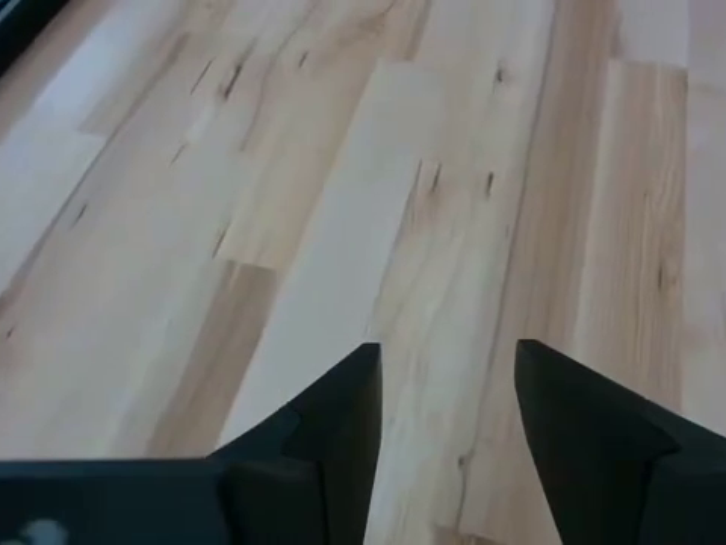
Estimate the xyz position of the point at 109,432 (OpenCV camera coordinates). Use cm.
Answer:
(-10.2, 6.5, 20.5)

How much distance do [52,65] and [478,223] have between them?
287 millimetres

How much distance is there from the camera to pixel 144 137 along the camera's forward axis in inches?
11.23

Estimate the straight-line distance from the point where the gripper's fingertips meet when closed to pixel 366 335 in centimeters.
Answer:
10.6

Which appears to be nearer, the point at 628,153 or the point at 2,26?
the point at 628,153

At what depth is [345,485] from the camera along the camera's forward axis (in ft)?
0.228

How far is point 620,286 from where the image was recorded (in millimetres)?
209

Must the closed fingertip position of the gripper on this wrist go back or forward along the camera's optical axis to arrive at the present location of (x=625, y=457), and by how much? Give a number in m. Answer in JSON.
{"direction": "back", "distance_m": 0.048}

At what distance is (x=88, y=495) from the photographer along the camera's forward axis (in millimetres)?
37

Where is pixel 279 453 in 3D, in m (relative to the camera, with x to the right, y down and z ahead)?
(-0.010, 0.022, 0.061)

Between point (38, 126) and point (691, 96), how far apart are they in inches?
14.64

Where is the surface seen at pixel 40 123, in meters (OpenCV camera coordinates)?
(-0.187, -0.087, 0.300)

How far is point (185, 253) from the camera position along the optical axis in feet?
0.800

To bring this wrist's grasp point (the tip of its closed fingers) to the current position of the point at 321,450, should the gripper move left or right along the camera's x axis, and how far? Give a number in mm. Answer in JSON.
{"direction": "left", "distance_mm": 24}

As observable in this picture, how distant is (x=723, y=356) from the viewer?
0.618 feet

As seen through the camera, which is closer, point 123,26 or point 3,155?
point 3,155

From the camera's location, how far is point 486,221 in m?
0.233

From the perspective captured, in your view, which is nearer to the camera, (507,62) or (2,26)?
(507,62)

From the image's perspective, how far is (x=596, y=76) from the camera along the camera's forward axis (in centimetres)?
26.9

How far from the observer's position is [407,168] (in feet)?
0.830

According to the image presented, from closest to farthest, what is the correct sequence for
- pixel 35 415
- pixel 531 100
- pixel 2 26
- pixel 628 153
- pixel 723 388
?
pixel 723 388 < pixel 35 415 < pixel 628 153 < pixel 531 100 < pixel 2 26

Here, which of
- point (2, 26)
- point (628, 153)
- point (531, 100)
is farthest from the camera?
point (2, 26)

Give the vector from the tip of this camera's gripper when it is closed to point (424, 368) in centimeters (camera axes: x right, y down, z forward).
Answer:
(0.7, 2.0, 9.4)

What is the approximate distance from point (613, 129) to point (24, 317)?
30.5cm

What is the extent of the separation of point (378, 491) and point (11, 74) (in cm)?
33.6

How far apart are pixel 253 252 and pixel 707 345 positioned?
205 millimetres

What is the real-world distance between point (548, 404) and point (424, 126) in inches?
8.23
